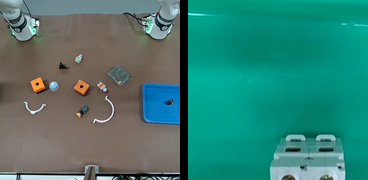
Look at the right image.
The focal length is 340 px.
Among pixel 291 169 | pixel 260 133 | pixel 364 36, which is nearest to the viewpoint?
pixel 291 169

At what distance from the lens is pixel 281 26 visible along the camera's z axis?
0.183 m

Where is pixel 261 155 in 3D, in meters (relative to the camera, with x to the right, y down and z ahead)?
(-0.010, 0.039, 0.204)

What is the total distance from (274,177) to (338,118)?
0.183 feet

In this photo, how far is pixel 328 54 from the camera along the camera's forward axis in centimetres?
18.3

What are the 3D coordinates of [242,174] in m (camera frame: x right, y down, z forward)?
(-0.021, 0.052, 0.209)

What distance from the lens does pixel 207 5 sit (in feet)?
0.590

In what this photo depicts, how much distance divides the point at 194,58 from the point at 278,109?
54 mm

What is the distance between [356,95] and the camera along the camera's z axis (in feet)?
0.613

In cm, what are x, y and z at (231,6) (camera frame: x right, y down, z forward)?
(-2.3, -4.2, 17.7)

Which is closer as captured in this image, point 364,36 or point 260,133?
point 364,36

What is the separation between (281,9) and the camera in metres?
0.174

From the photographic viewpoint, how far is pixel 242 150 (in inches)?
8.06

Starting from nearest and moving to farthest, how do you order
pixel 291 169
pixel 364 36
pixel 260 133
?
pixel 291 169, pixel 364 36, pixel 260 133

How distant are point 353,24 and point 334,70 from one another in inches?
1.06

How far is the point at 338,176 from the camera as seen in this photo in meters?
0.154

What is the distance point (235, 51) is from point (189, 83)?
33mm

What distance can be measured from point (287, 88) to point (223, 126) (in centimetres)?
4.5

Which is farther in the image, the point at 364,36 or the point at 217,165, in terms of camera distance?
the point at 217,165

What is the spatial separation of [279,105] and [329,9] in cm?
6.2

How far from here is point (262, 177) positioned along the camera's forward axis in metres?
0.208

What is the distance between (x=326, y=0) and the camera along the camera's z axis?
0.157 meters
